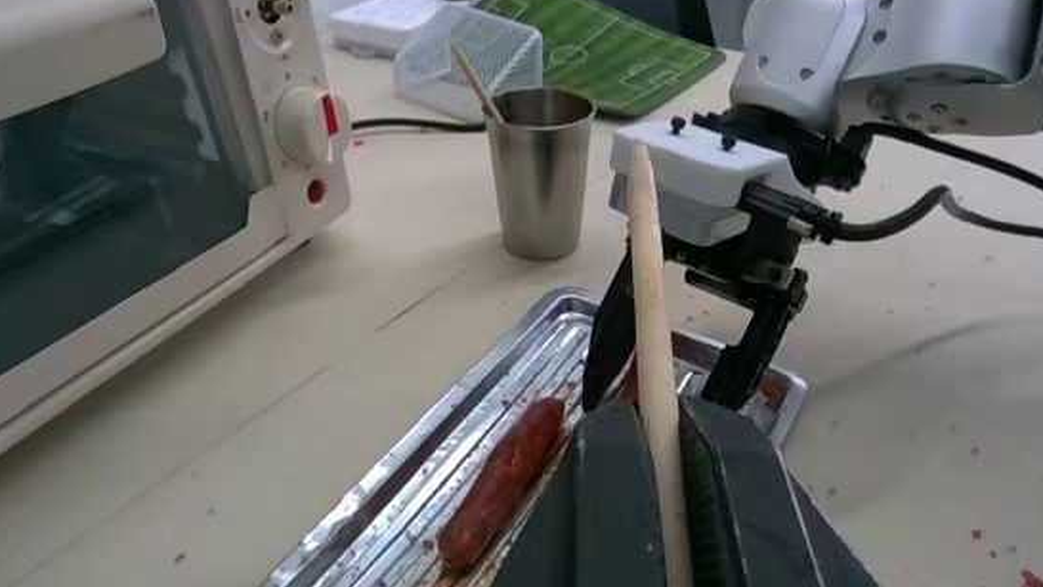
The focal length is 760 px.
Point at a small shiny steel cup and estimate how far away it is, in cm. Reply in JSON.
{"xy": [541, 146], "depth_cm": 40.5}
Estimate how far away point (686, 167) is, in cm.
25.9
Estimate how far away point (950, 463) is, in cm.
32.4
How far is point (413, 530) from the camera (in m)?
0.28
